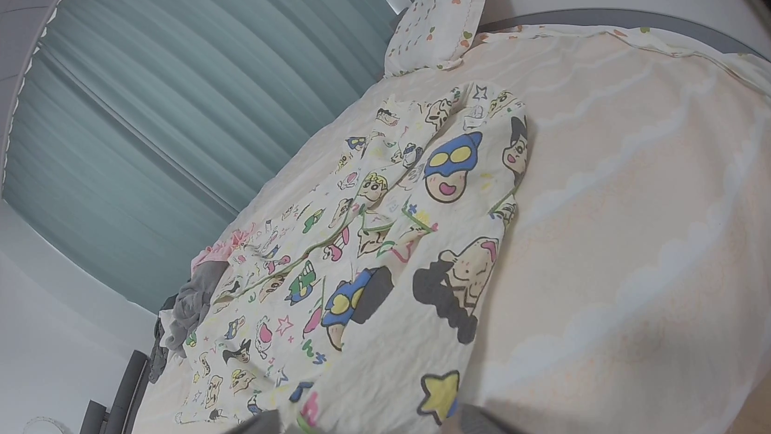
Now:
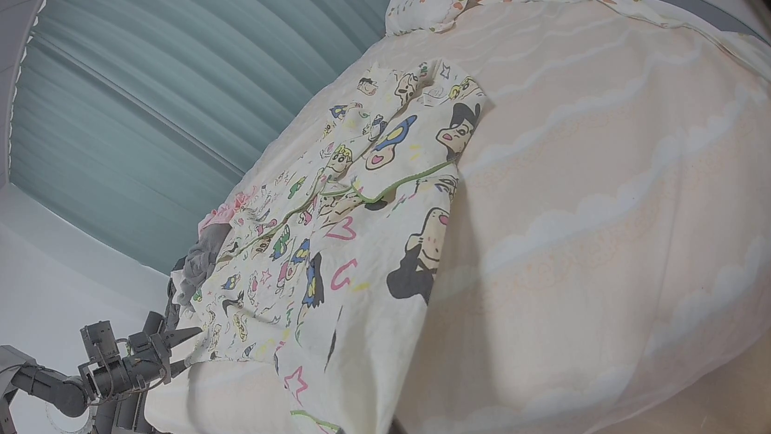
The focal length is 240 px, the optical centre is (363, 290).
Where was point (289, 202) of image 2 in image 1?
[306, 236]
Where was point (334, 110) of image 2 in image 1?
[350, 141]
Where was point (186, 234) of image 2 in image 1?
[174, 273]
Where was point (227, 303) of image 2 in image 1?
[227, 355]
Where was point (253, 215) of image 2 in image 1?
[257, 252]
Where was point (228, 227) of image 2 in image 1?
[225, 265]
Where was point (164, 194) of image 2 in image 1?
[155, 229]
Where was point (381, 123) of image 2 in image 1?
[417, 150]
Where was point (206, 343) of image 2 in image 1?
[200, 398]
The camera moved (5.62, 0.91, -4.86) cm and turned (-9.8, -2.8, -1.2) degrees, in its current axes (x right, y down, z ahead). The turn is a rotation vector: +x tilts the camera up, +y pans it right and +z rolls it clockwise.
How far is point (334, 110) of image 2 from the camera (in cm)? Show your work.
In image 1: (350, 141)
Lens distortion: too large to triangulate
Depth ≈ 39.4 cm
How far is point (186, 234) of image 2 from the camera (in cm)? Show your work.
In image 1: (174, 273)
Lens distortion: too large to triangulate
Depth ≈ 187.0 cm
